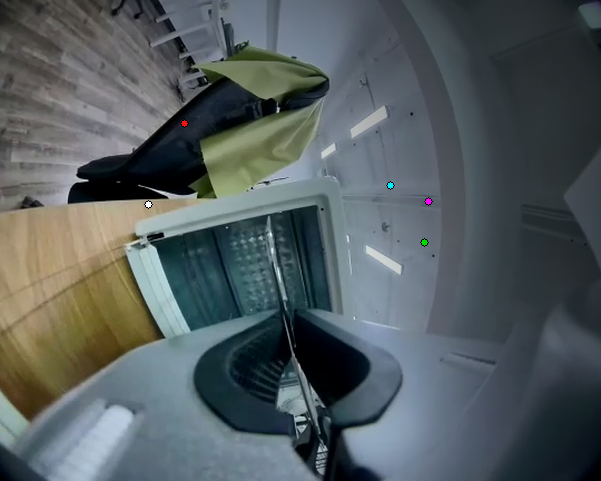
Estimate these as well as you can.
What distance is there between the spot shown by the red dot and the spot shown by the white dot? The distance is about 0.21 m.
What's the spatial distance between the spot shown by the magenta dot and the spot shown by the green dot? Around 0.74 m, point to point.
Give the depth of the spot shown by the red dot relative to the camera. Its depth is about 0.27 m.
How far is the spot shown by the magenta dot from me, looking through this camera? 2.38 m, roughly.
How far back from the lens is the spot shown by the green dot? 2.69 m from the camera.
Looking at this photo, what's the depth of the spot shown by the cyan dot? Its depth is about 3.11 m.
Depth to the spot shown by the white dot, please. About 0.21 m.
